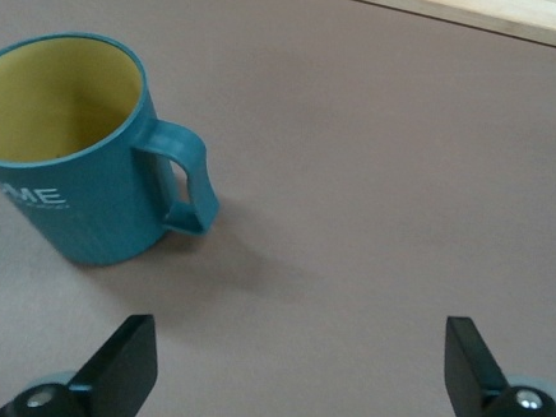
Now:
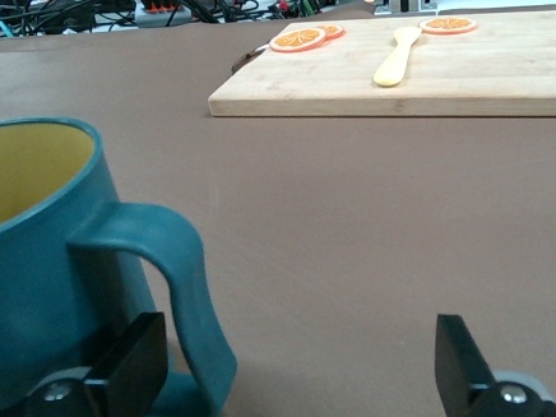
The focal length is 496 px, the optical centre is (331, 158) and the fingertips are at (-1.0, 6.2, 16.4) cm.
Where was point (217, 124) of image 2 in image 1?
out of view
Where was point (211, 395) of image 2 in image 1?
[201, 219]
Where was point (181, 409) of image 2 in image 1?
[184, 224]
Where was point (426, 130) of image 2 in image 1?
[390, 24]
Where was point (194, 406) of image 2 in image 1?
[191, 223]
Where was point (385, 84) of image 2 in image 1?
out of view
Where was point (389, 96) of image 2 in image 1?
out of view
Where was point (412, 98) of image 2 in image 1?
out of view
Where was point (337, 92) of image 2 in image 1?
out of view
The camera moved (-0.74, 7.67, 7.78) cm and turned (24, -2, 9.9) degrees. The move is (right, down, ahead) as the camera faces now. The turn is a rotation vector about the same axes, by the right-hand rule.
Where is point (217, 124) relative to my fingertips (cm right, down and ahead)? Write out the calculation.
Same point in image 1: out of view, so can't triangulate
Estimated depth ≈ 39.4 cm
Right of the camera = (x − centre x) × depth / focal length = (217 − 331) × 39.4 / 496 = -9.1 cm
Down from the camera = (y − centre y) × depth / focal length = (124 − 158) × 39.4 / 496 = -2.7 cm
Offset = (right, down, depth) − fingertips = (-9.1, -2.7, 39.4) − (-1.0, 6.2, 16.4) = (-8.1, -8.9, 23.0) cm
Between the fingers? no
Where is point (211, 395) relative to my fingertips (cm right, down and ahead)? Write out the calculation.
Same point in image 1: (201, 219)
Lens distortion: small
Corrected for the turn = (201, 219) rotated by (-24, 2, -9.9) degrees = (234, 479)
Parallax in y = 479 − 395 = 84 px
Pixels from centre = 479 − 158 = 321 px
Depth = (focal length × move down − pixels from centre × move ahead) / parallax = (496 × 7.67 − 321 × 7.78) / 84 = (3804.32 − 2497.38) / 84 = 1306.94 / 84 = 15.6 cm
Right of the camera = (x − centre x) × depth / focal length = (211 − 331) × 15.6 / 496 = -3.8 cm
Down from the camera = (y − centre y) × depth / focal length = (395 − 158) × 15.6 / 496 = 7.5 cm
Offset = (right, down, depth) − fingertips = (-3.8, 7.5, 15.6) − (-1.0, 6.2, 16.4) = (-2.8, 1.3, -0.8) cm
Between the fingers? maybe
